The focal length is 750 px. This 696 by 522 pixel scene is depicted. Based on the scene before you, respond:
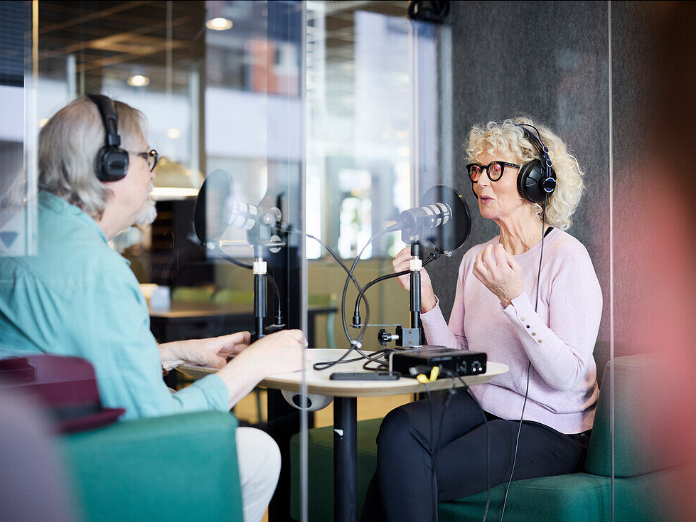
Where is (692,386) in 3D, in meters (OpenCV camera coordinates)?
(0.99, 0.36, 2.12)

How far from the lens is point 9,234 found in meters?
1.31

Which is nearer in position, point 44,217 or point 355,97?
point 44,217

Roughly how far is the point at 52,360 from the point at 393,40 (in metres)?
1.58

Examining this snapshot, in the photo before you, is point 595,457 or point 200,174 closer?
point 595,457

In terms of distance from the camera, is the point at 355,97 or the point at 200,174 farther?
the point at 355,97

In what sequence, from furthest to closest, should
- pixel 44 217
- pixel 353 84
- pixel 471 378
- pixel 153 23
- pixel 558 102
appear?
pixel 153 23
pixel 353 84
pixel 558 102
pixel 471 378
pixel 44 217

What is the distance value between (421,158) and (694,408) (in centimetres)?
106

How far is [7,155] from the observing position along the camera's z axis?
4.36 feet

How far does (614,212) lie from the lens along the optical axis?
2.07 meters

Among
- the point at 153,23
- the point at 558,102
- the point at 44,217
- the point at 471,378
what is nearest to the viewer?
the point at 44,217

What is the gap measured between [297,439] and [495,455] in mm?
491

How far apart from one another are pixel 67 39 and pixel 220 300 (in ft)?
4.01

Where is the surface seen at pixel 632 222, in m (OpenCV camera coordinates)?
(0.80, -0.11, 2.09)

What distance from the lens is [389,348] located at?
1.81 metres

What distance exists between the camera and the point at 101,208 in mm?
1431

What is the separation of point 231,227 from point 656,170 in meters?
1.22

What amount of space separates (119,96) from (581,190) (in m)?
1.20

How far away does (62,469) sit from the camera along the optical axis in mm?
1264

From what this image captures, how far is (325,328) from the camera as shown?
2.17 metres

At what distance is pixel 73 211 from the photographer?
1.38 meters

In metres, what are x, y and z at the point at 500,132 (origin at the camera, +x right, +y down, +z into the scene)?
(0.41, -0.34, 1.97)

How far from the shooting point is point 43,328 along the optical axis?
131 centimetres
